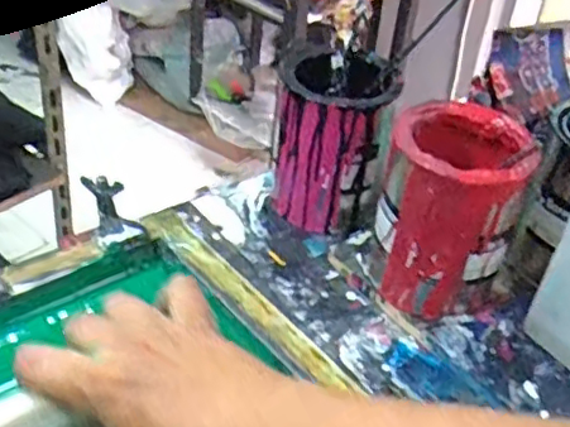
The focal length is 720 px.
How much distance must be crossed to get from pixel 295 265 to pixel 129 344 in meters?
0.296

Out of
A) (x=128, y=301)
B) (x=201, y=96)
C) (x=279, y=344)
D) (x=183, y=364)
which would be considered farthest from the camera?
(x=201, y=96)

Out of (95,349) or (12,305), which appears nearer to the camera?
(95,349)

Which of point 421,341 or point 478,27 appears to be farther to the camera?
point 478,27

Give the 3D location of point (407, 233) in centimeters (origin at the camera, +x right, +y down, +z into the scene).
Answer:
(9.4, 1.5, 54.8)

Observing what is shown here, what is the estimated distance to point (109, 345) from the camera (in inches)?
14.37

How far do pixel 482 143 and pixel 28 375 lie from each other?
407mm

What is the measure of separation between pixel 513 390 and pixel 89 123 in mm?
2100

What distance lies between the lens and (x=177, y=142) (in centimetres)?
232.5

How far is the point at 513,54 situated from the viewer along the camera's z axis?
619 millimetres

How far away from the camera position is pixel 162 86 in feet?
8.066

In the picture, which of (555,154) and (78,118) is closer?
(555,154)

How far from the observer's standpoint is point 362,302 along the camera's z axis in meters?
0.614

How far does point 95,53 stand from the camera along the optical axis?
2.414m

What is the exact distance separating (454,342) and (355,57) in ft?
0.889

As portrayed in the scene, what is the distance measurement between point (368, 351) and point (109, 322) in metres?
0.254

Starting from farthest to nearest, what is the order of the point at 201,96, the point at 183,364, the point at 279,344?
the point at 201,96
the point at 279,344
the point at 183,364

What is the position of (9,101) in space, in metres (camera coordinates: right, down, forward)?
(-0.534, -0.217, 1.426)

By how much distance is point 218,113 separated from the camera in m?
1.988

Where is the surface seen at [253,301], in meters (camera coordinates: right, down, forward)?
(-0.023, 0.065, 0.537)

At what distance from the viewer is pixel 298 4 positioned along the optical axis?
161.4 centimetres

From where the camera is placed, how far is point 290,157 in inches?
25.74

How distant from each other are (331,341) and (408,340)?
2.46 inches
